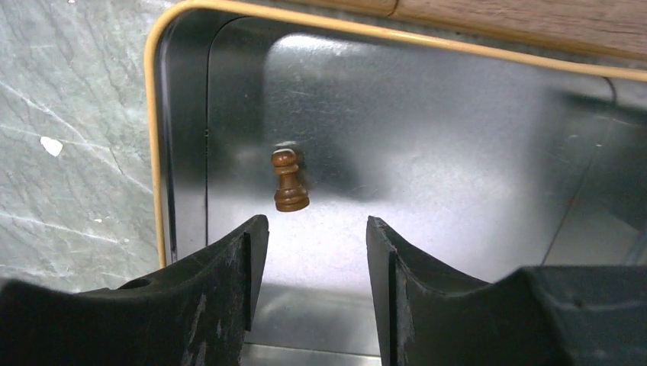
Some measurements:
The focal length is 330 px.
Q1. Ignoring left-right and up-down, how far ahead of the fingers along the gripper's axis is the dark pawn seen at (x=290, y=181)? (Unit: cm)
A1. 1.8 cm.

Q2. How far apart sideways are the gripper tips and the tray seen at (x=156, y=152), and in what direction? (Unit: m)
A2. 0.048 m left.

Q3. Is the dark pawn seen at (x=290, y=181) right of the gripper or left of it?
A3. Left.

